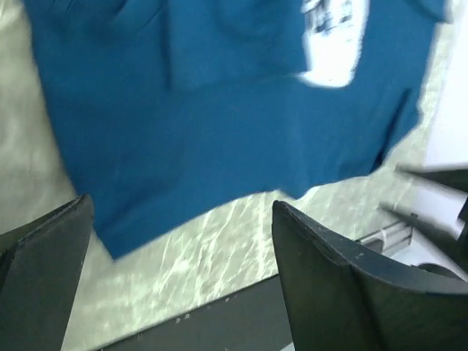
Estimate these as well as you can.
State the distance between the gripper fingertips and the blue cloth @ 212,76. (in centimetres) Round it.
around 14 cm
